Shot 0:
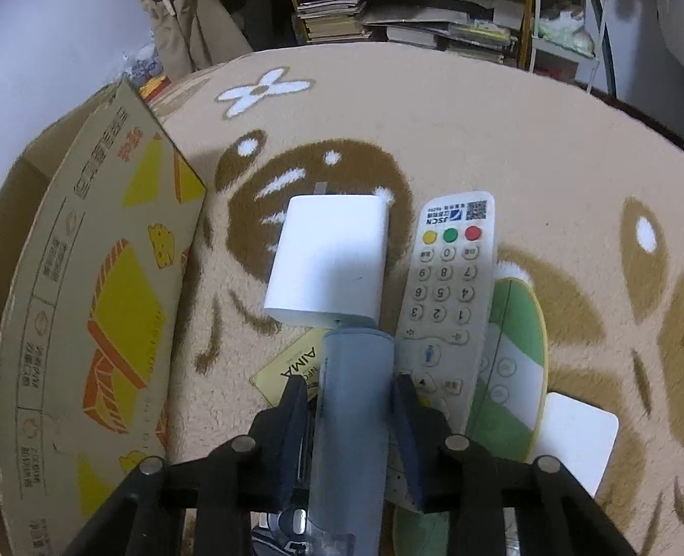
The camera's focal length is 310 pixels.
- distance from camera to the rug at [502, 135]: 18.6 centimeters.
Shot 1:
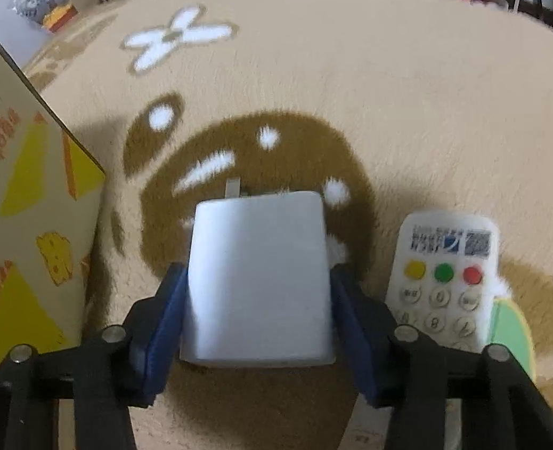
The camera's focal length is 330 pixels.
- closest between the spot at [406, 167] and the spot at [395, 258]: The spot at [395, 258].
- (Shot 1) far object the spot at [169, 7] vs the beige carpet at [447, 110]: The spot at [169, 7].
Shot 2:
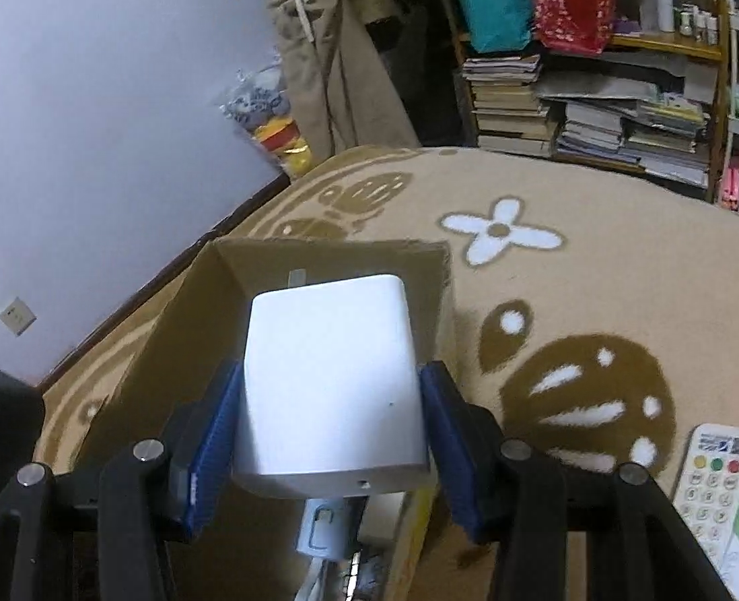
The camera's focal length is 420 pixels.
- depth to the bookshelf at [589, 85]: 79.9 centimeters.
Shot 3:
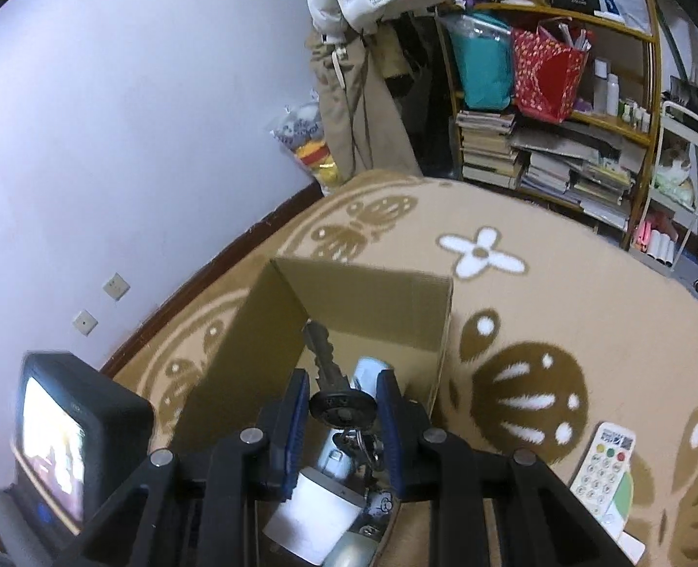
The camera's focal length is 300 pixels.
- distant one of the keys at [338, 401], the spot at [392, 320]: The spot at [392, 320].
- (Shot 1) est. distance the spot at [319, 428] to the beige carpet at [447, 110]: 17.0 centimeters.
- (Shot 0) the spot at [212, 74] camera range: 35.9 centimeters.
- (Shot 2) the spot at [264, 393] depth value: 10.7 centimeters.
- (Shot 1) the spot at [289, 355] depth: 9.8 centimeters.
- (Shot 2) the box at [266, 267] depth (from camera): 23.8 centimeters.
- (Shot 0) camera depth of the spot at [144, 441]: 12.5 centimeters.
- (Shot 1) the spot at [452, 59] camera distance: 17.6 centimeters.
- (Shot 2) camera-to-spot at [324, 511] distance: 19.9 centimeters.
